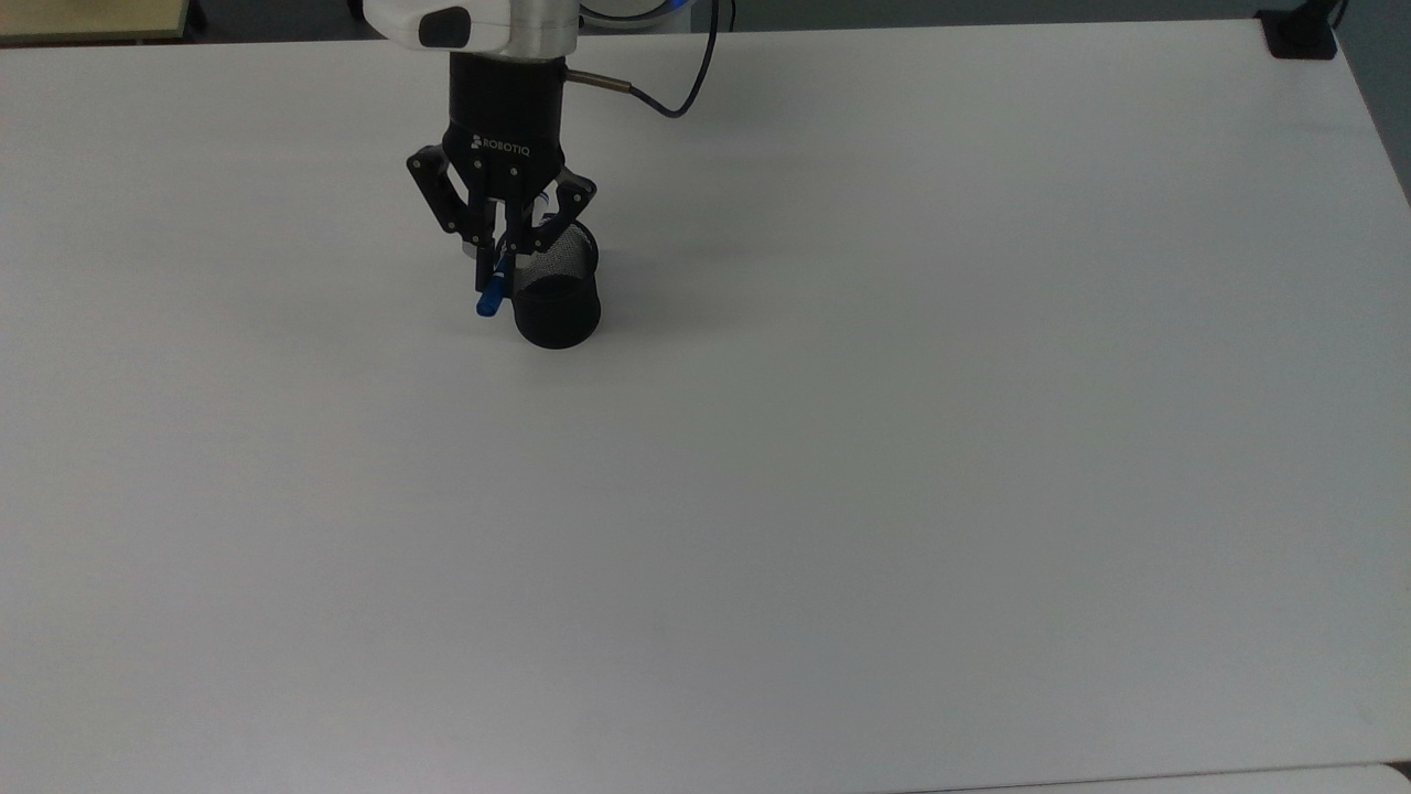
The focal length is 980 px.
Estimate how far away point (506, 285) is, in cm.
72.1
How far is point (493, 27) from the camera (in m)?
0.590
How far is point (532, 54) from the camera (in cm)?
62.4
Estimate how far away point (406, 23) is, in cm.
56.5
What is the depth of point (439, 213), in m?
0.698
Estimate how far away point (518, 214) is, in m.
0.684
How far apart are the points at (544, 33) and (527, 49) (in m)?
0.014
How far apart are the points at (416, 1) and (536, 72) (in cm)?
8.5
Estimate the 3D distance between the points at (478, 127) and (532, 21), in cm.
7.8
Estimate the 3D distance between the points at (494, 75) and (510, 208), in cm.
9.7
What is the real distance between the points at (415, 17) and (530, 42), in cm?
7.1
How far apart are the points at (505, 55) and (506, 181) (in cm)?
8.7
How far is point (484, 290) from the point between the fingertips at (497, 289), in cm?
1.2
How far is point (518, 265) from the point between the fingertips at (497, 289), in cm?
3.2
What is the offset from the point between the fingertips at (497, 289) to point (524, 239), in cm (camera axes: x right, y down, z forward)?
2.7, -3.1, -3.6
